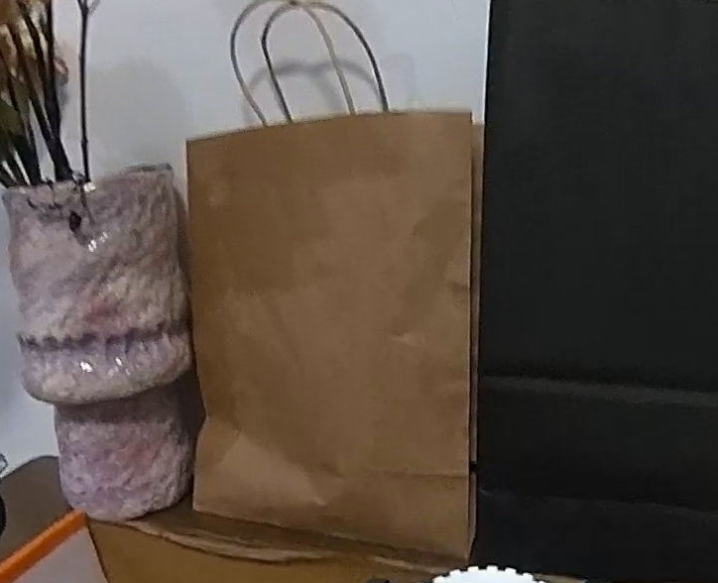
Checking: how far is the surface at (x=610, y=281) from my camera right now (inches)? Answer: 13.4
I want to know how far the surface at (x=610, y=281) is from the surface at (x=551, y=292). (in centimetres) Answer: 2.9
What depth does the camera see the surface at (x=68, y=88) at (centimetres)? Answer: 56.5
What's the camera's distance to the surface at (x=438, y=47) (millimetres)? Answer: 462
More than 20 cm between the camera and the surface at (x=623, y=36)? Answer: Yes
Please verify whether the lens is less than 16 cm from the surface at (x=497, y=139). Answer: No
